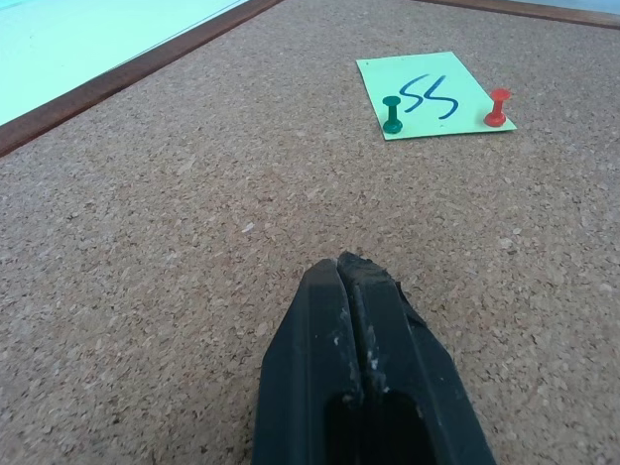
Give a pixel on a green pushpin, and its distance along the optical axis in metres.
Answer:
(392,112), 0.155 metres

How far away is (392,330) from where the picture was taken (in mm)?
68

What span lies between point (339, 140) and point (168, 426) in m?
0.113

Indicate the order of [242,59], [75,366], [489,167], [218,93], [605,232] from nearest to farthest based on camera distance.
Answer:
[75,366] → [605,232] → [489,167] → [218,93] → [242,59]

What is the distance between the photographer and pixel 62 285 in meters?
0.109

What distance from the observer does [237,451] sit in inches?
3.14

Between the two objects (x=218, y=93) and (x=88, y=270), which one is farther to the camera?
(x=218, y=93)

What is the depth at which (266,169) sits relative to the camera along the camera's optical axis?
142mm

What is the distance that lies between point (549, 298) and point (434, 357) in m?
0.054

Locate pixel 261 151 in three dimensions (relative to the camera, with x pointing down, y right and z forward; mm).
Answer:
(-31, -19, 150)

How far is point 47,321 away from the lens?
0.332 ft

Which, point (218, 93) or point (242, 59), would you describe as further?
point (242, 59)

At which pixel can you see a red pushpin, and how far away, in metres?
(498, 106), 0.152 metres

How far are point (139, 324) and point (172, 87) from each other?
13.0 centimetres

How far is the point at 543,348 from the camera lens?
9.3 cm

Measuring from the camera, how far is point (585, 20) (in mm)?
230

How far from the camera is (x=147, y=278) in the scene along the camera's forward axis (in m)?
0.110

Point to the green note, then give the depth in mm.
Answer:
[434, 93], 178 mm

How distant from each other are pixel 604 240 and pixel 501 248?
3.2 cm

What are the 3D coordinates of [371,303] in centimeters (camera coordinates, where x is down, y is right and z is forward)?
(1.3, 1.1, 7.3)
